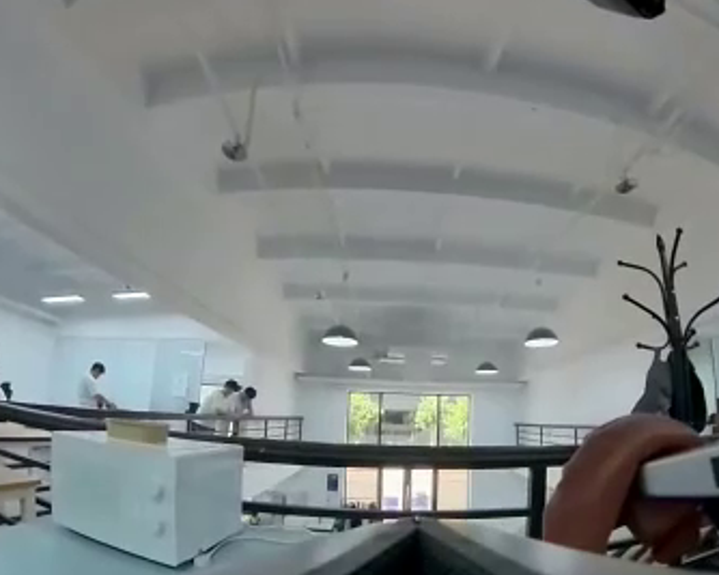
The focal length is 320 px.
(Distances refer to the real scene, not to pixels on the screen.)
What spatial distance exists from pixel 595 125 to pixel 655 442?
140.28 inches

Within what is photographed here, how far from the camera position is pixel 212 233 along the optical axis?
4097 mm

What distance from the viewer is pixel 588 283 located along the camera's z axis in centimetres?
471.3

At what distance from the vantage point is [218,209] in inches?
164.33

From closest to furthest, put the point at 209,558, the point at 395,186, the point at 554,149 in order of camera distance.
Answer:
the point at 209,558 < the point at 554,149 < the point at 395,186

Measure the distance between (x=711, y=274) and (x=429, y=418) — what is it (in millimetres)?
5579

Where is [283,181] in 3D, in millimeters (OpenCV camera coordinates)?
(-887, -1227, 3823)

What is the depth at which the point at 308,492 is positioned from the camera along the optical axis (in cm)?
602.4

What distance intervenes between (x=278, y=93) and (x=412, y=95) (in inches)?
45.39

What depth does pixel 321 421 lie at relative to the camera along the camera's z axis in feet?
20.409

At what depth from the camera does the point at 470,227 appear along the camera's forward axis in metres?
4.276

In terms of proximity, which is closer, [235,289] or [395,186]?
[395,186]

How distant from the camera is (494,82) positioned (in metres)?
2.416

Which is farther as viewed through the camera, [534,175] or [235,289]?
[235,289]

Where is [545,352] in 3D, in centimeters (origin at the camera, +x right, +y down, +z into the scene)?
(367.8, 118.6, 569.0)

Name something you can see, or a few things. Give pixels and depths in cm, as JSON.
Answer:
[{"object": "white box", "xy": [147, 494], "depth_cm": 55.8}]

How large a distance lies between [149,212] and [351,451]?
123.94 inches

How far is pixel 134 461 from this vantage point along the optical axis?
58.9 centimetres
